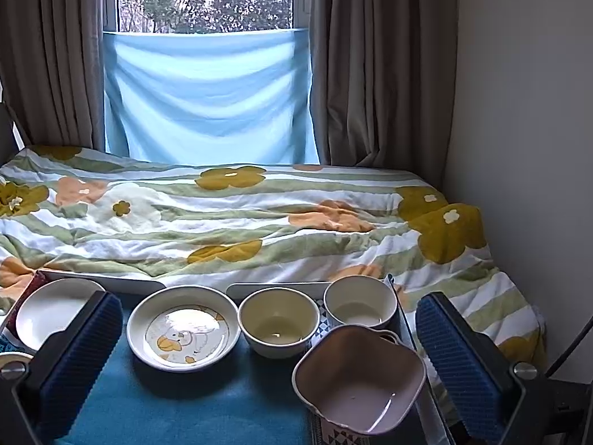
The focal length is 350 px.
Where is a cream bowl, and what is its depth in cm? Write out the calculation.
Position in the image: (278, 321)
Endpoints: (240, 322), (319, 322)
Apparent size = 319 - 240 = 79 px
Actual size: about 11.3 cm
Depth = focal length * actual size / apparent size = 350 * 11.3 / 79 = 50.1 cm
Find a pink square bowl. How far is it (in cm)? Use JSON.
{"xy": [360, 380], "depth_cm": 42.1}
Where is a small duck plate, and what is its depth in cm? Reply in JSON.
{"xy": [182, 334], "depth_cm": 47.5}
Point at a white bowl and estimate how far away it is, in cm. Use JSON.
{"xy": [360, 301], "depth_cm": 54.0}
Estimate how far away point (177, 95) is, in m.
1.59
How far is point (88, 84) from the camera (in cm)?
148.3
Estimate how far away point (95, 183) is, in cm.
127.4
